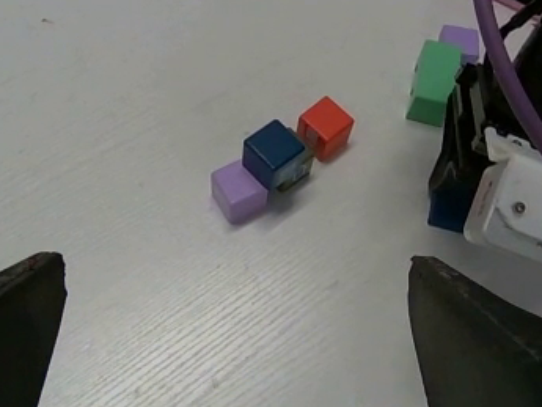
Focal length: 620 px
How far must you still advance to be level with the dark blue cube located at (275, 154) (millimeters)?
The dark blue cube located at (275, 154) is 193 mm ahead.
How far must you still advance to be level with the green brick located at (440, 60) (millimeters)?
The green brick located at (440, 60) is 307 mm ahead.
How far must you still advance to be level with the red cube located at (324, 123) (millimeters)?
The red cube located at (324, 123) is 245 mm ahead.
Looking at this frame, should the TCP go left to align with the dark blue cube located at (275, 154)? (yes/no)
No.
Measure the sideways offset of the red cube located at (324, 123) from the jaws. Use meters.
Around 0.054 m right.
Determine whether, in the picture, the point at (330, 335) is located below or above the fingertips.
The point at (330, 335) appears below the fingertips in the picture.
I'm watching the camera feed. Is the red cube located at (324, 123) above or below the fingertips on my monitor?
In the photo, the red cube located at (324, 123) is above the fingertips.
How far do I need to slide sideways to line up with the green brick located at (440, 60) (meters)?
I'd say 0.148 m right.
